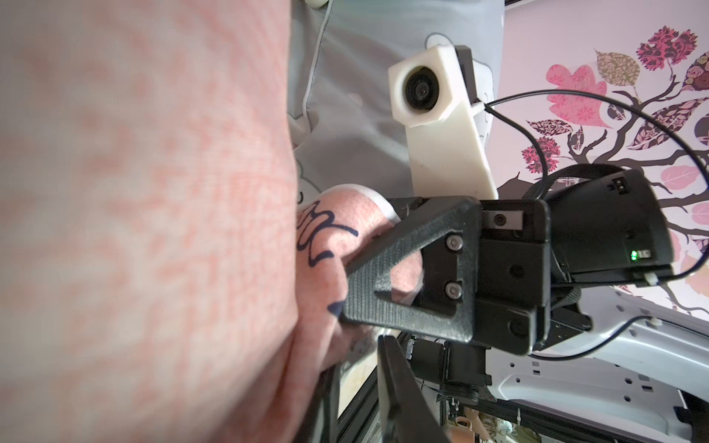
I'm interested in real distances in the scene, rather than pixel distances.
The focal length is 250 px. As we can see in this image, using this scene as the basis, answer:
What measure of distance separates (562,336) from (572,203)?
11.3cm

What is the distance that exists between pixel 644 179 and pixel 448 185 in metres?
0.112

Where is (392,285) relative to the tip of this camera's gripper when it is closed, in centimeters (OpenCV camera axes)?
(1.6, -2.3, 1.0)

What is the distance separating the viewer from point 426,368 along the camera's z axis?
1.431ft

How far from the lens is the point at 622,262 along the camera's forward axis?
0.474 ft

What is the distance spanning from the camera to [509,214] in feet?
0.413

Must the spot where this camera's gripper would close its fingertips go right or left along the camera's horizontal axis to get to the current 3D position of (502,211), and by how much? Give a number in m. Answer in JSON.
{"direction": "right", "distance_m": 0.076}

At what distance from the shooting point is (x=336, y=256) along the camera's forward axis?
0.081m

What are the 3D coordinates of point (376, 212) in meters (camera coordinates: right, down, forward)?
(0.008, -0.002, 0.098)

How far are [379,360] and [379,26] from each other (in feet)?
0.742

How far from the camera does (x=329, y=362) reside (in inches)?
3.05

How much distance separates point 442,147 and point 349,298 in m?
0.101

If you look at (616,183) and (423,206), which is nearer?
(423,206)

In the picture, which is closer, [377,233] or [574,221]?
[377,233]

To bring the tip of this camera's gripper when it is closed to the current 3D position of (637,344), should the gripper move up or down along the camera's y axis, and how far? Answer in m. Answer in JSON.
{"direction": "down", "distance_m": 0.049}

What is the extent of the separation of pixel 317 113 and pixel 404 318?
14.6 centimetres

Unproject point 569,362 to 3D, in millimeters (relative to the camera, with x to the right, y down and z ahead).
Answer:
(285, 183, 329)

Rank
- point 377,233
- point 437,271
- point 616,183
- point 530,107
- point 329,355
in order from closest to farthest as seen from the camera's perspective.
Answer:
point 329,355 → point 377,233 → point 437,271 → point 616,183 → point 530,107

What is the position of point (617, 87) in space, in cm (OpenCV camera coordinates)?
(57.8, -26.6, 54.5)

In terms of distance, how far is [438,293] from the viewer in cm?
11.9

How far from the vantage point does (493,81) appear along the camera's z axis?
0.257m

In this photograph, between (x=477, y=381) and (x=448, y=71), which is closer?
(x=448, y=71)

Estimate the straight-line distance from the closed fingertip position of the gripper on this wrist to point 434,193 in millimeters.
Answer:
102

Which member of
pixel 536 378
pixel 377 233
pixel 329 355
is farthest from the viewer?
pixel 536 378

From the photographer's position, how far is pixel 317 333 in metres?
0.070

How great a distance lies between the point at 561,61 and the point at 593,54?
0.186ft

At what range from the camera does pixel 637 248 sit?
0.139m
